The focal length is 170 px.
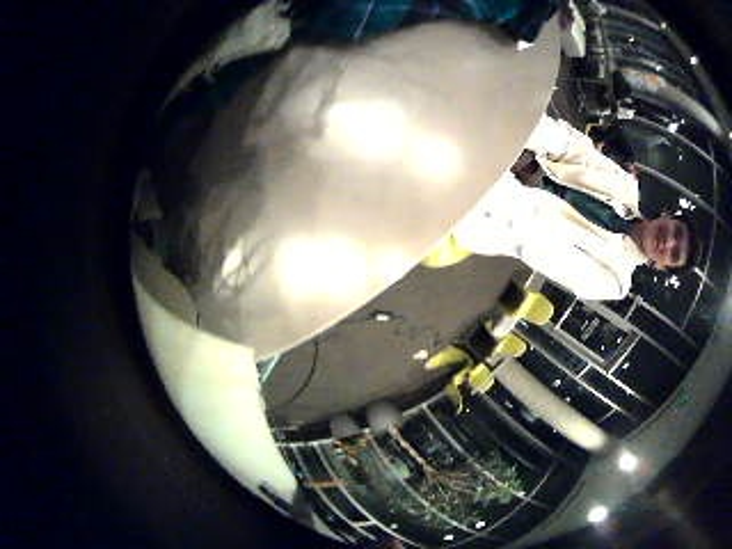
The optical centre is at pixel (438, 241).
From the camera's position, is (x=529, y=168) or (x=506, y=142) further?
(x=529, y=168)

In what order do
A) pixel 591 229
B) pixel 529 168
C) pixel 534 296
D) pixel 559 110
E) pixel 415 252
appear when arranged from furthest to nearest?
pixel 534 296
pixel 559 110
pixel 529 168
pixel 591 229
pixel 415 252

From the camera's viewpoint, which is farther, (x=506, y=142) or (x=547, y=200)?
(x=547, y=200)

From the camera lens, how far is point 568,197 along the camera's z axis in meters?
0.438

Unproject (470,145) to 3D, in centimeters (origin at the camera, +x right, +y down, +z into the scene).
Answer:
(2.4, -7.5, 12.1)

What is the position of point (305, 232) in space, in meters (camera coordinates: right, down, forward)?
(-0.073, -0.005, 0.079)

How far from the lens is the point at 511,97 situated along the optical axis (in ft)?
0.404

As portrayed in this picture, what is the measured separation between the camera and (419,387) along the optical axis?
2.445 meters

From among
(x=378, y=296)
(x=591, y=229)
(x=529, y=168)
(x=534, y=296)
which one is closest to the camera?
(x=591, y=229)

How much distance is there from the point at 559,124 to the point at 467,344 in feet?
9.414

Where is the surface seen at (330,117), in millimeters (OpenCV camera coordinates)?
(-53, -60, 63)

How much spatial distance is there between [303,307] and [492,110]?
20.9cm

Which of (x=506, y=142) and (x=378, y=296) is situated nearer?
(x=506, y=142)

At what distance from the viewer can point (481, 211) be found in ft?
1.246

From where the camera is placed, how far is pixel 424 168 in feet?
0.353

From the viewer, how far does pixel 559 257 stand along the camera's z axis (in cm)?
34.6

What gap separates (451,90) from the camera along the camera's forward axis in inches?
3.60

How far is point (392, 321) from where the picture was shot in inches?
51.19

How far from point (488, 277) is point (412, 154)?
6.707 feet

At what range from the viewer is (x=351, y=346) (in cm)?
114.4

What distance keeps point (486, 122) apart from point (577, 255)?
39.4cm

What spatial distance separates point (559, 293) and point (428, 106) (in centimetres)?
448.6

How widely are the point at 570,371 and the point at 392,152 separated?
406.9cm
